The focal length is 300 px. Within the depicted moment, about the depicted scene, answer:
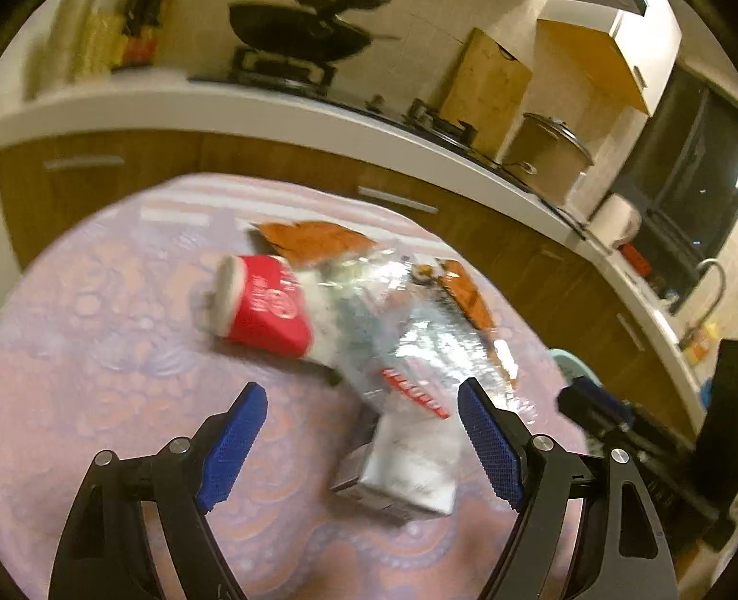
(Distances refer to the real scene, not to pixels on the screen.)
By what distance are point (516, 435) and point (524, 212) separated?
564mm

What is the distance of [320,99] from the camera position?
36.9 cm

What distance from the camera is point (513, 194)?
479 millimetres

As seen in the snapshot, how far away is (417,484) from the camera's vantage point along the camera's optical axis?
0.401 ft

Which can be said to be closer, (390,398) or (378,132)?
(390,398)

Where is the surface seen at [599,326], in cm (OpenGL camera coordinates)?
(73.2, -7.7, -72.3)

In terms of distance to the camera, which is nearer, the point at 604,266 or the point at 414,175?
the point at 414,175

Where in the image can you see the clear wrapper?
[403, 346]

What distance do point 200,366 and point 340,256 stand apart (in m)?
0.128

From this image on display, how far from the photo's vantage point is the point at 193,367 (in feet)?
0.497

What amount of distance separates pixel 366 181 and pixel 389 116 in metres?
0.166

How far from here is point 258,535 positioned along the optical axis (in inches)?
4.13

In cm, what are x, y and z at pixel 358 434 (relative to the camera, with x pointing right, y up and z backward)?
(-0.7, -8.4, -17.0)

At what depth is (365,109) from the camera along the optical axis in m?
0.417

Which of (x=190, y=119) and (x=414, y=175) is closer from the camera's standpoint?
(x=190, y=119)

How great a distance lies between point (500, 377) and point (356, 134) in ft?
1.057

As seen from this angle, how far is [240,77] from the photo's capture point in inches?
15.37

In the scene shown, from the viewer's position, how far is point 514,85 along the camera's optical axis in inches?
30.91
